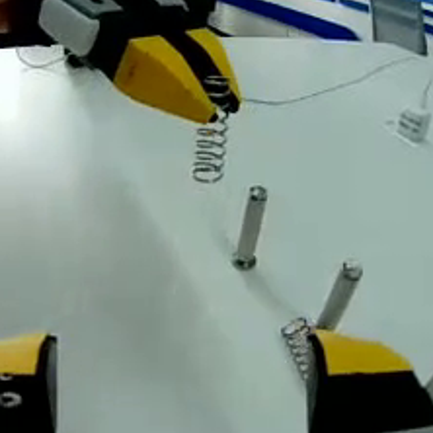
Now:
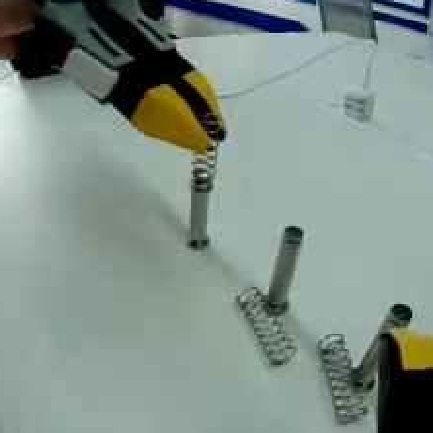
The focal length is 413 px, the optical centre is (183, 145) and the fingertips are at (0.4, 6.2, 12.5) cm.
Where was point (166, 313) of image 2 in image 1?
[205, 336]
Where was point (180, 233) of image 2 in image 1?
[226, 249]
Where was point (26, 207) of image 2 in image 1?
[61, 202]
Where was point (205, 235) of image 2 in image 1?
[253, 254]
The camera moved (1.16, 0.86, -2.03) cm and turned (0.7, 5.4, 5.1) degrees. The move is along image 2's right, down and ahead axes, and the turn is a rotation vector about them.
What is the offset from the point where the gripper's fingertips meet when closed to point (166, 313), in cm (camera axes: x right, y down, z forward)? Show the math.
Match in image 1: (205, 336)
Lens distortion: too large to triangulate
Depth ~ 22.6 cm
Right of the camera ~ -1.0 cm
Down from the camera ~ 9.7 cm
Offset = (right, down, depth) - fingertips = (-1.0, 9.7, 22.6) - (0.4, 6.2, 12.5) = (-1.4, 3.5, 10.1) cm
Between the fingers? no
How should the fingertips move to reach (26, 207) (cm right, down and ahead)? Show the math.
Match in image 1: (61, 202)
Lens distortion: too large to triangulate
Depth ~ 31.4 cm
Right of the camera ~ -12.7 cm
Down from the camera ~ 5.0 cm
Offset = (right, down, depth) - fingertips = (-12.7, 5.0, 31.4) - (0.4, 6.2, 12.5) = (-13.1, -1.2, 18.9) cm
Between the fingers? no
